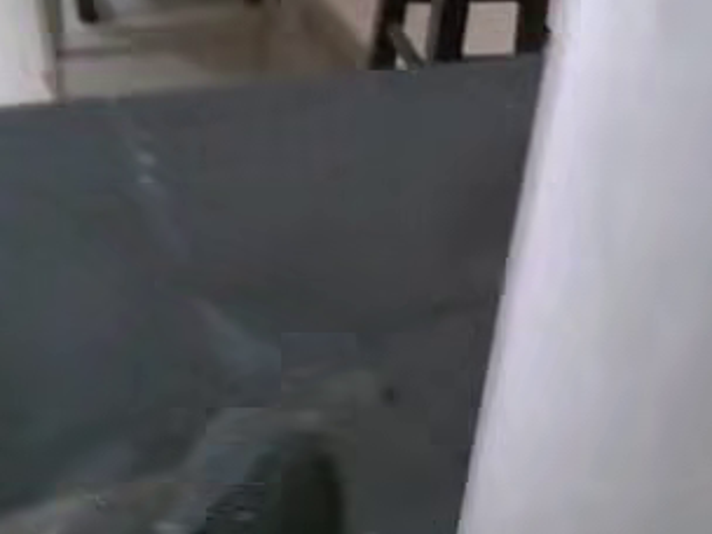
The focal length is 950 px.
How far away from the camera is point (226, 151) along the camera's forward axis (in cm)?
38.7

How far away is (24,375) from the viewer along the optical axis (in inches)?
11.50

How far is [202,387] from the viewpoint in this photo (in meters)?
0.287

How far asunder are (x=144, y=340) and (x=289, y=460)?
0.744 feet

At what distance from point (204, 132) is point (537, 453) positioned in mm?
354

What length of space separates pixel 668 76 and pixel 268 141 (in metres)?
0.356

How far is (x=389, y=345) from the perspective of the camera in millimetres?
303

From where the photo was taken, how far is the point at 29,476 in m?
0.262

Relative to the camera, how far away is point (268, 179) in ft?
1.223

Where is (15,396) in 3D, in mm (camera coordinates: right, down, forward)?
(-95, 37, 285)

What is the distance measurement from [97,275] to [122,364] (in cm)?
4.3

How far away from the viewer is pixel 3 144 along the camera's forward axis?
0.384 m

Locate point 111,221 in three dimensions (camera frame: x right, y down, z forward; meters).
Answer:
(-0.083, -0.016, 0.348)

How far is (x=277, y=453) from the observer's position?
84 millimetres

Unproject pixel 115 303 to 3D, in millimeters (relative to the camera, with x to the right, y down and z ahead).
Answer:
(-74, 12, 315)

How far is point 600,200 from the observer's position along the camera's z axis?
0.049 meters
